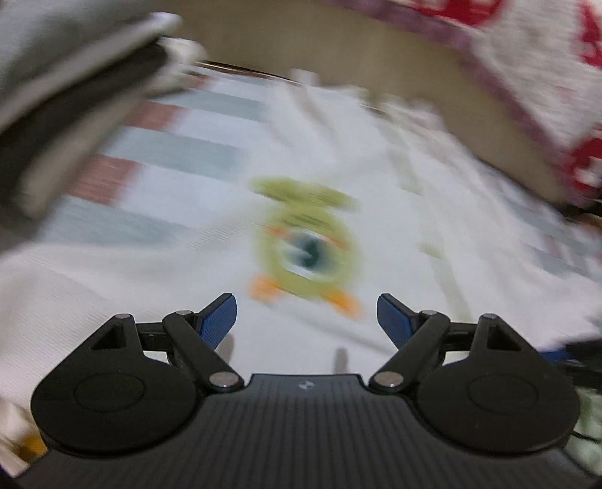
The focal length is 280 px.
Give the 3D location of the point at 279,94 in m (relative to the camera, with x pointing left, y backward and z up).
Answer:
(0.040, -0.450, 0.247)

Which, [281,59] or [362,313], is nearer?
[362,313]

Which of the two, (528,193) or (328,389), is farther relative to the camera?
(528,193)

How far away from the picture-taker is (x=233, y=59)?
473 millimetres

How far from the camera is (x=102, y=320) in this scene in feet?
0.575

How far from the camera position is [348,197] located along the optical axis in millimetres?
330

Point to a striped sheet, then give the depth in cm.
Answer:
(177, 147), 30.8 cm

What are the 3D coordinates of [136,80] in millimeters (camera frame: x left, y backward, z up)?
(216, -278, 202)

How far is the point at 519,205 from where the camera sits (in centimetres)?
53.2

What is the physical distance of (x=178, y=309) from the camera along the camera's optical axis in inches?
7.90

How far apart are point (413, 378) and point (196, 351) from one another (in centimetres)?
6.0

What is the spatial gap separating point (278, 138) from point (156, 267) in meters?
0.236

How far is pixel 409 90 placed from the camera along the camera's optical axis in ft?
1.596

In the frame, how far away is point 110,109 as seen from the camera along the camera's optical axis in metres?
0.254

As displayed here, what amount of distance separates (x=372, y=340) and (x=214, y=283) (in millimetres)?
142

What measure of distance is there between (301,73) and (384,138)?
210mm

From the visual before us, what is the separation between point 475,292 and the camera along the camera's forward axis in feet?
0.986

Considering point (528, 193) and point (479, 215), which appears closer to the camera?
point (479, 215)
